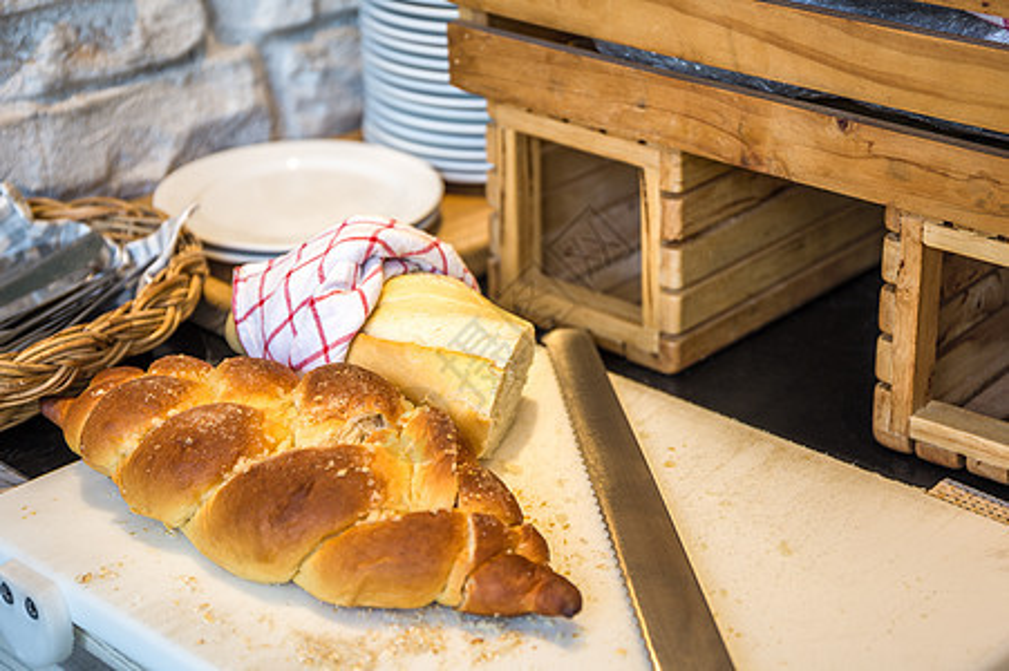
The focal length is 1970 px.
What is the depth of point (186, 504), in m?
1.16
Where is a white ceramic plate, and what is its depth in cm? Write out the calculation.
Pixel: (296, 191)
Edge pixels: (155, 204), (441, 180)
Span in pixels = sqrt((441 - 155)^2 + (204 - 180)^2) = 287 px
Real span ≈ 23.6 cm
Distance from the camera = focal length * real span / span in pixels = 1970 * 23.6 / 287 = 162.0 cm
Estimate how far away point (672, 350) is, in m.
1.38
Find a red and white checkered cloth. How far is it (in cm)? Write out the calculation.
Pixel: (329, 289)
Edge pixels: (238, 334), (435, 238)
Span in pixels = sqrt((435 - 238)^2 + (334 - 238)^2) = 219 px
Real span ≈ 14.5 cm
Distance from the camera = focal length * real span / span in pixels = 1970 * 14.5 / 219 = 130.4 cm
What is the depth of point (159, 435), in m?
1.18
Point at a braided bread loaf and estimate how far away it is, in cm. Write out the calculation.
Pixel: (316, 486)
Edge pixels: (48, 401), (580, 598)
Span in pixels = sqrt((580 - 48)^2 + (598 - 401)^2) = 567 px
Real span ≈ 33.1 cm
Distance from the camera = focal length * real span / span in pixels = 1970 * 33.1 / 567 = 115.0 cm
